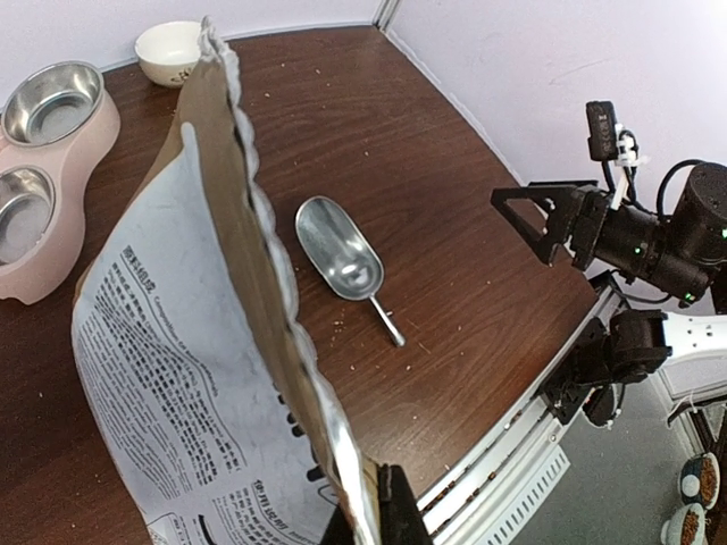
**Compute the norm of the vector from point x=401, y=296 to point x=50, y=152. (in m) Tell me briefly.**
Close to 0.44 metres.

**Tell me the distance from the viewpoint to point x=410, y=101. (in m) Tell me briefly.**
About 0.61 metres from the camera.

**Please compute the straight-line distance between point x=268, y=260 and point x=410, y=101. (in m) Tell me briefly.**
Around 0.62 metres, point to point.

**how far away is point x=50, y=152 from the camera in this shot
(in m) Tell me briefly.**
0.30 metres, roughly.

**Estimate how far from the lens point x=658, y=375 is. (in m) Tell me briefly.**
0.58 metres or so.

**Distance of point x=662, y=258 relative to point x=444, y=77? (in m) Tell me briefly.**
Approximately 0.61 metres.

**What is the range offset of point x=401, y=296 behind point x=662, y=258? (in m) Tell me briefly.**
Just about 0.19 metres.

